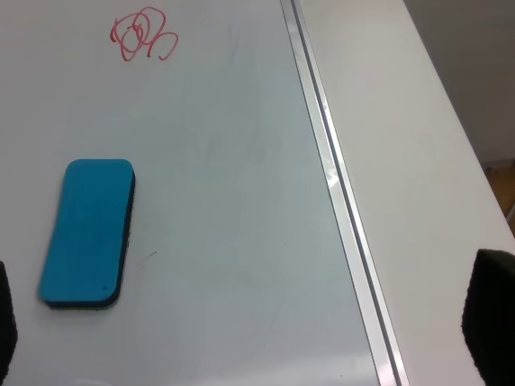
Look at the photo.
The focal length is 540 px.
hmm, the eraser... left of my hand or right?
Left.
what's the forward distance to the eraser from the fingertips along the tool axis
26.0 cm.
